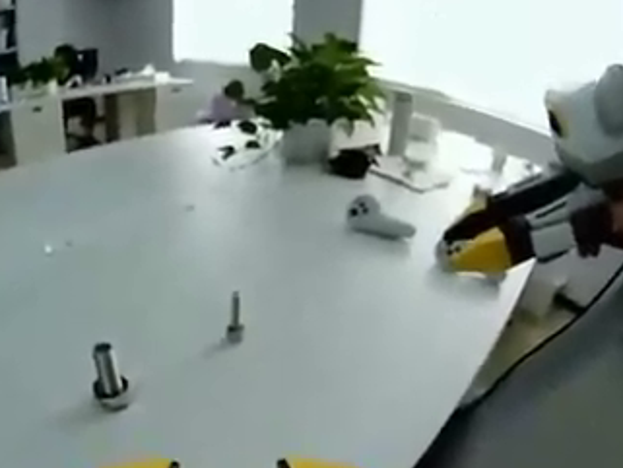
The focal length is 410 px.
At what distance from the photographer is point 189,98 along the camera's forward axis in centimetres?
337.6

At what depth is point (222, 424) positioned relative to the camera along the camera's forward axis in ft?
1.090

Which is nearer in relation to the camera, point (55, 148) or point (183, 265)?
point (183, 265)

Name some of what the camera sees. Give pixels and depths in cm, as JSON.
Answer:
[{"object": "white table", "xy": [37, 253], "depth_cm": 54.8}, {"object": "thin threaded stud", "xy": [235, 319], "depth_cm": 43.0}, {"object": "thicker metal cylinder", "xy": [109, 373], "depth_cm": 31.1}, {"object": "potted plant", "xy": [309, 90], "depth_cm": 100.4}]

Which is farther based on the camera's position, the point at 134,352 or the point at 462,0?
the point at 462,0

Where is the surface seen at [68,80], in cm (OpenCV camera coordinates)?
(-221.3, -155.3, 325.1)

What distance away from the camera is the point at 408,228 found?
28.40 inches

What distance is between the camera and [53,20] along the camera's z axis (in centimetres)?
418.9

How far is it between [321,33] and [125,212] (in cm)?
257.3

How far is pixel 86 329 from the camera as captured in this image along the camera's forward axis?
413mm

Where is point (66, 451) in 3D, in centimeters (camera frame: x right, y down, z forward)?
(-20.1, 18.4, 26.7)

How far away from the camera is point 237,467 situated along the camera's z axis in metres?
0.295

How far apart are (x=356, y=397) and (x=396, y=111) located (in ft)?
3.485

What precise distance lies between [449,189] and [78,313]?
94.8 cm

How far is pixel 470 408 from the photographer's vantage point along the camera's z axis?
398 millimetres

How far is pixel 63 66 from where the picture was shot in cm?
288.7

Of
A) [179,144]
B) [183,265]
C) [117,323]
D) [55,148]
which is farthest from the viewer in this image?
[55,148]

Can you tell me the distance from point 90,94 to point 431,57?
2630 millimetres
